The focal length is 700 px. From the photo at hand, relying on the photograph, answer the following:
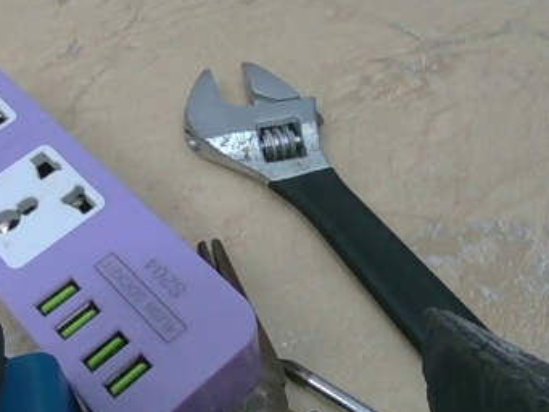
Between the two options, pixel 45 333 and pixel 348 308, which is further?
pixel 348 308

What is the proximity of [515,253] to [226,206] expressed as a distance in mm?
102

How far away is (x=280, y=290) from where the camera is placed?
0.768 feet

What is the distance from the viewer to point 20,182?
209 mm

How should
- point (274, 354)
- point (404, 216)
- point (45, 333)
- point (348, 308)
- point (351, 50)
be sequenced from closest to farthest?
point (45, 333) → point (274, 354) → point (348, 308) → point (404, 216) → point (351, 50)

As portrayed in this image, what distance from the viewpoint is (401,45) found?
304mm

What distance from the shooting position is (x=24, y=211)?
206 millimetres

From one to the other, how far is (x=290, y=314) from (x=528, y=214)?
9.6 cm

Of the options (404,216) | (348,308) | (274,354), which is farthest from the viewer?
(404,216)

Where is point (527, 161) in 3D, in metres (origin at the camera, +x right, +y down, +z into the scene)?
(0.095, -0.017, 0.272)

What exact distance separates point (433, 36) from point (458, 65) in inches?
0.74

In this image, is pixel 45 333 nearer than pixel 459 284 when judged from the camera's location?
Yes

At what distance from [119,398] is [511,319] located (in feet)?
0.432

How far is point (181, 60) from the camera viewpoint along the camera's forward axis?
29.2 cm

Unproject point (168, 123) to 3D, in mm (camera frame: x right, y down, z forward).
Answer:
(-42, -32, 272)

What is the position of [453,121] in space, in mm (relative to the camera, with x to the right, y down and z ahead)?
(70, -33, 281)

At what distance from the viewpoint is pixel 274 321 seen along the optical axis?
0.228m

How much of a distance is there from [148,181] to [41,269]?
72 mm

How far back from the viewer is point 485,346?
4.72 inches

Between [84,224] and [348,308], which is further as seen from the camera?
[348,308]

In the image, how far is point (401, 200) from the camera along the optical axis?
25.8 cm

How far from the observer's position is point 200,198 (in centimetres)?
25.3

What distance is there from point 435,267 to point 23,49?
0.623 ft
